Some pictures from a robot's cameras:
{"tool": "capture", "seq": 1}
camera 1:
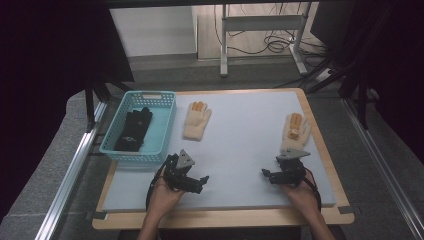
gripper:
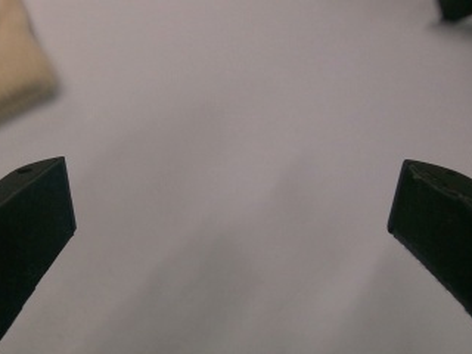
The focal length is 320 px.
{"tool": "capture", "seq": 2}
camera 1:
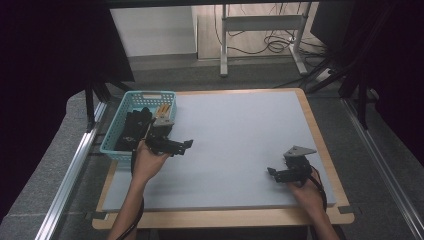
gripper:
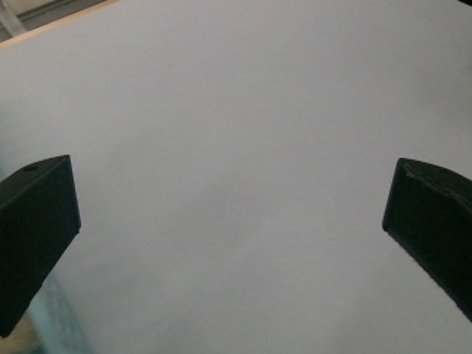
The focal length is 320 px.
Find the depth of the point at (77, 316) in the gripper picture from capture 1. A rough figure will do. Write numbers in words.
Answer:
Thirteen centimetres
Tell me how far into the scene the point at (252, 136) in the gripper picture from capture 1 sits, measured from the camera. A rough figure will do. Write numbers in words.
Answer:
Eighteen centimetres
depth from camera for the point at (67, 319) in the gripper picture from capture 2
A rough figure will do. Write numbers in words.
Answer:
Sixteen centimetres
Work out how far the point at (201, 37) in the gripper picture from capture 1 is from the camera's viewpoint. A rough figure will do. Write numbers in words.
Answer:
Twenty-one centimetres
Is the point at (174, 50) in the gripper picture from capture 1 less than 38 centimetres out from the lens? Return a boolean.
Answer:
True
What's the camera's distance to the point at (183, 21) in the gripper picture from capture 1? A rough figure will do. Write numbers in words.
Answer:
Twenty-two centimetres
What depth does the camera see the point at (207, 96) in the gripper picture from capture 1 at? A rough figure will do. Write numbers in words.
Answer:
Nineteen centimetres
